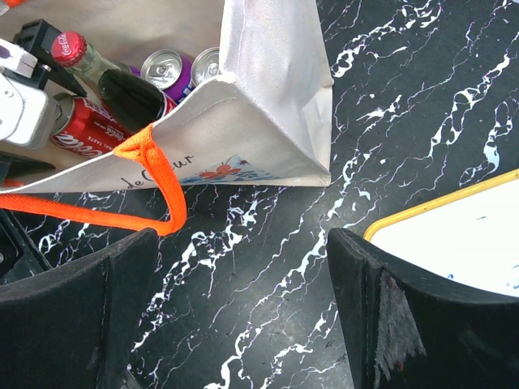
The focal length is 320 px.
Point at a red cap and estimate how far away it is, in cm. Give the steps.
Pixel: (69, 46)
Edge pixels: (58, 63), (78, 34)
Span in pixels = √((78 − 58)² + (63 − 34)²) = 35 px
Real span ≈ 2.7 cm
Depth = focal length × real span ÷ span in pixels = 320 × 2.7 ÷ 35 = 24.7 cm
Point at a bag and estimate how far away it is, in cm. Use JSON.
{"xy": [255, 125], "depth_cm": 23.6}
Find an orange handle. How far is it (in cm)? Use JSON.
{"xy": [139, 149], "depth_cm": 20.6}
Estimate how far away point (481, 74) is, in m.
0.390
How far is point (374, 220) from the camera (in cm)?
39.5
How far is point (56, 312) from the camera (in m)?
0.073
